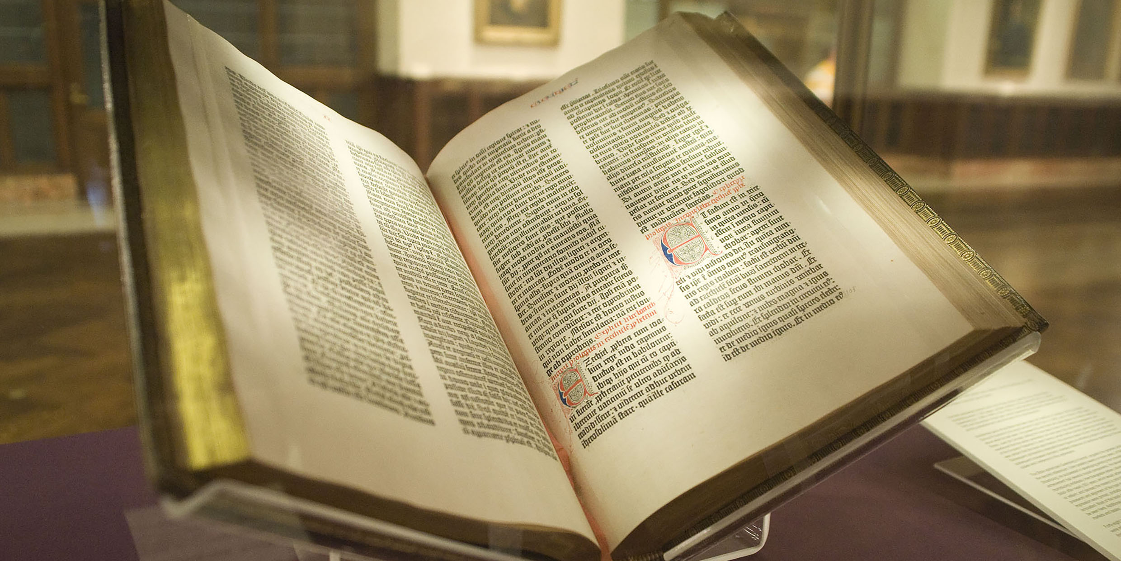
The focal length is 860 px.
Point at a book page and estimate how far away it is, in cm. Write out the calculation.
Location: (675, 273)
Edges: (487, 116), (836, 407)
Apparent size = √((836 − 487)² + (407 − 116)²) = 454 px
Physical size ≈ 36.0 cm
Distance from the camera = focal length × physical size ÷ apparent size = 860 × 36.0 ÷ 454 = 68.2 cm
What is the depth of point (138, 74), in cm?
59.9
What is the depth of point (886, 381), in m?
0.60
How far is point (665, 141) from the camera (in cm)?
76.1
